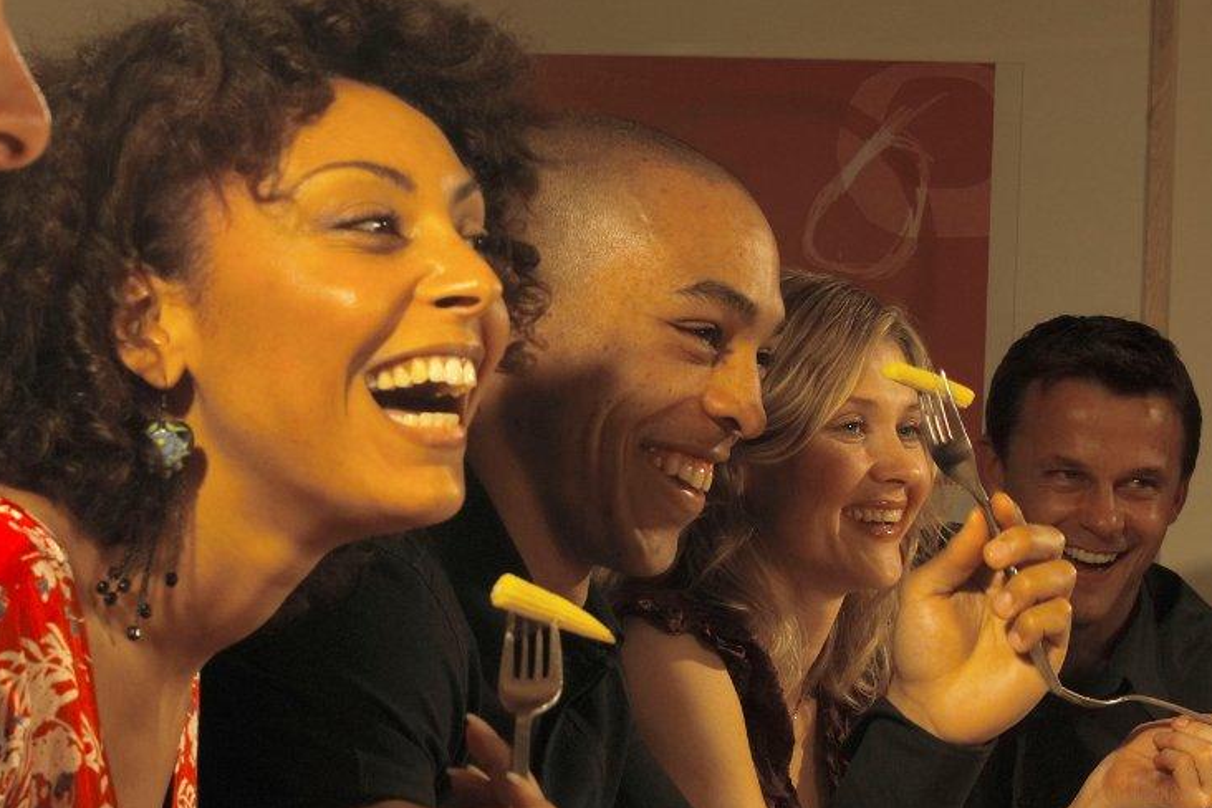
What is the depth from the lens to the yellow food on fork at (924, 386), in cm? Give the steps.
Opposite edges: (885, 366), (974, 400)
Real size across the view: about 8.8 cm
Size in the image = sqrt((974 - 885)^2 + (400 - 366)^2) = 95 px
Focal length: about 2310 px
Distance from the camera = focal length * real size / size in the image = 2310 * 8.8 / 95 = 214.0 cm
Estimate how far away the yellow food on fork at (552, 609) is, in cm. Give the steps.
Opposite edges: (492, 587), (614, 641)
Real size across the view: about 9.9 cm
Size in the image = sqrt((614 - 492)^2 + (641 - 587)^2) = 133 px
Distance from the camera = focal length * real size / size in the image = 2310 * 9.9 / 133 = 171.9 cm
